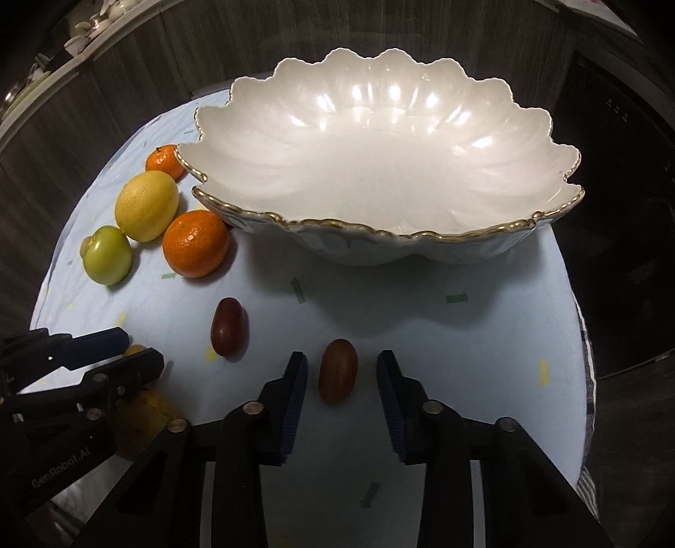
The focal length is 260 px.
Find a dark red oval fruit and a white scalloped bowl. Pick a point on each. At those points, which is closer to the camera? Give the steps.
Dark red oval fruit: at (341, 360), depth ~ 11.6 cm
White scalloped bowl: at (383, 158), depth ~ 18.9 cm
Comparison: 11.6 < 18.9
Closer: dark red oval fruit
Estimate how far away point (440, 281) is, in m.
0.143
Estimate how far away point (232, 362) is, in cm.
13.2
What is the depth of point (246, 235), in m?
0.170
